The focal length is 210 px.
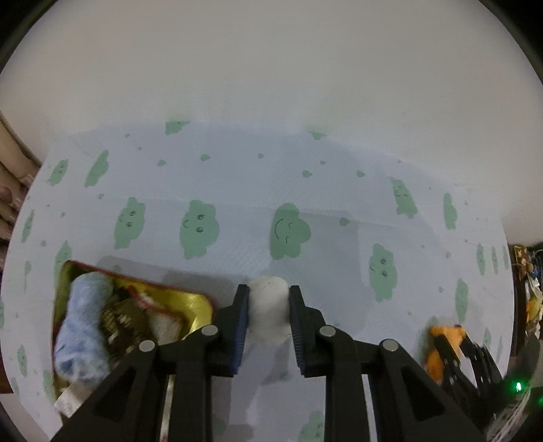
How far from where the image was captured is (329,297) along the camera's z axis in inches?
7.91

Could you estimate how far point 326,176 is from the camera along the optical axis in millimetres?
253

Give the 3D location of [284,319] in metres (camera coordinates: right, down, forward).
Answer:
(0.010, 0.048, 0.110)

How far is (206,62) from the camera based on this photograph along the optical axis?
17.8 cm

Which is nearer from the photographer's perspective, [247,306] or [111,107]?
[247,306]

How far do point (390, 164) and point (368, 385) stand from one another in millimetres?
295

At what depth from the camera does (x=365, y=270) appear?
214mm

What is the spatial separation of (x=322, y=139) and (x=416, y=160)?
174mm

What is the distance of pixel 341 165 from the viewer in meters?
0.26

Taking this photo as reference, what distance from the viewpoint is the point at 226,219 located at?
221 millimetres

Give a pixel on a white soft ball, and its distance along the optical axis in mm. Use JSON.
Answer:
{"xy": [267, 309], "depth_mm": 107}

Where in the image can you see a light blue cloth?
(83,326)

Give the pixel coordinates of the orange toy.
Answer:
(435, 365)

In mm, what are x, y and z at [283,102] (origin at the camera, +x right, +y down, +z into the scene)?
(20, -171, 232)

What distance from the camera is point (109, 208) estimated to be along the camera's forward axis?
0.21 meters

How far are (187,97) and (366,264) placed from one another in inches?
12.40

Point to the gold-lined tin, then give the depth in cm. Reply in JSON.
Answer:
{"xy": [200, 302], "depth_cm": 14.2}

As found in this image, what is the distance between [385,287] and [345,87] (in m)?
0.24

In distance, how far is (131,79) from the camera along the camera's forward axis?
0.18 m

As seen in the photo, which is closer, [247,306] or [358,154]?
[247,306]

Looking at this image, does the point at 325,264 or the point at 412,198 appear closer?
the point at 325,264
